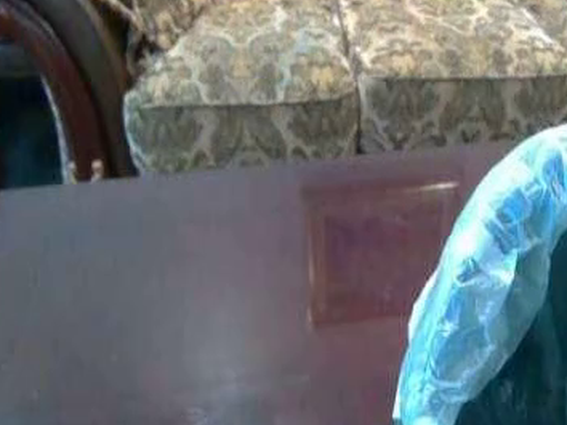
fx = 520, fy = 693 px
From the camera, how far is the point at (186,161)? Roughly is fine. Its depth is about 1.2 meters.
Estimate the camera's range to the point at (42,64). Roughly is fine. I'd estimate 1.2 meters.
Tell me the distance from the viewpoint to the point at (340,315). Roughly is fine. 0.6 meters from the camera.
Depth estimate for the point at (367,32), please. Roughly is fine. Looks like 1.4 meters.
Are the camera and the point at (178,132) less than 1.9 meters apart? Yes
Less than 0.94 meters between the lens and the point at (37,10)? No
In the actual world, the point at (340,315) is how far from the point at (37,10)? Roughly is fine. approx 0.9 meters
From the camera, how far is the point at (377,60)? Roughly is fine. 1.2 meters, roughly.
